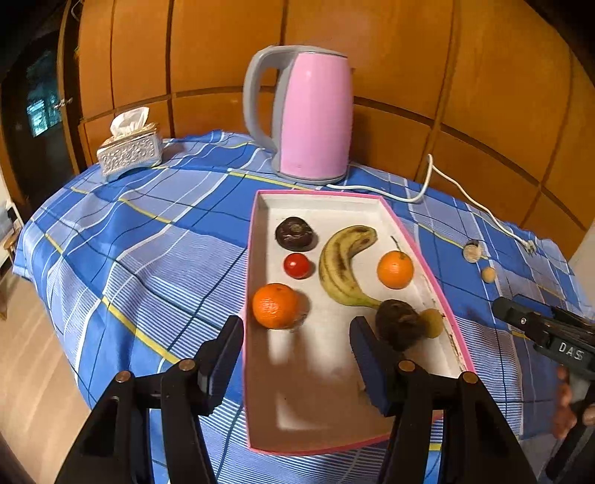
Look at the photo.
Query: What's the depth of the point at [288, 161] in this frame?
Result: 359 mm.
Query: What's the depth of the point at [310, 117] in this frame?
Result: 301 mm.
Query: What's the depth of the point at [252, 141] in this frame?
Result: 521 mm.
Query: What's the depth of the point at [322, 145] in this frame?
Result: 334 mm.
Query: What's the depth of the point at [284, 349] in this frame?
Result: 179 mm.
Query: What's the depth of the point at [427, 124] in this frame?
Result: 395 mm.
